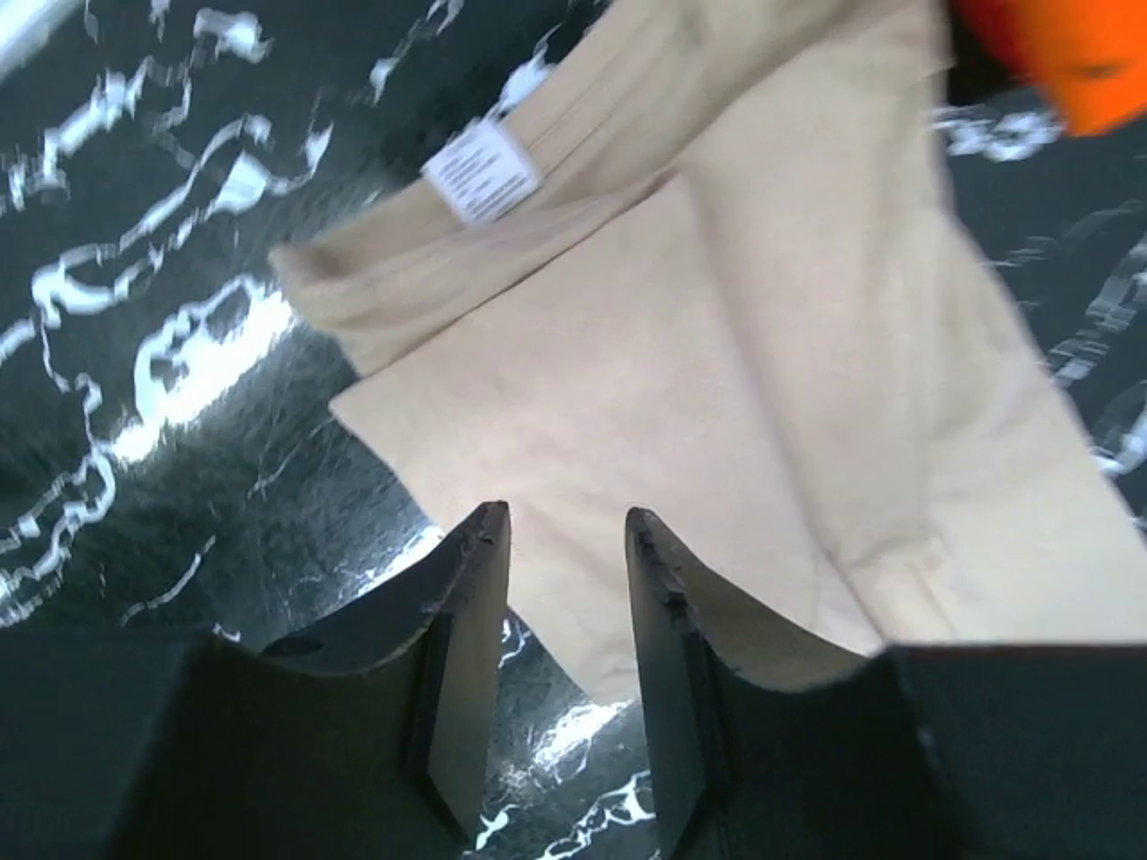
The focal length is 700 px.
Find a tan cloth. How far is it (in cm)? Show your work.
Location: (739, 330)
Endpoints: (414, 497), (991, 275)
Size in the image = sqrt((991 - 414)^2 + (497 - 275)^2) = 618 px
Physical size ≈ 25.4 cm
Depth = focal length * physical size / size in the image = 700 * 25.4 / 618 = 28.8 cm
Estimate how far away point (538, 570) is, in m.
0.292
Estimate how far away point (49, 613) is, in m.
0.276
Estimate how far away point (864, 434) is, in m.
0.296
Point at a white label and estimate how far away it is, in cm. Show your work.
Location: (484, 174)
Endpoints: (448, 203), (518, 145)
Size in the image = sqrt((518 - 448)^2 + (203 - 145)^2) = 91 px
Physical size ≈ 3.3 cm
Depth = focal length * physical size / size in the image = 700 * 3.3 / 91 = 25.4 cm
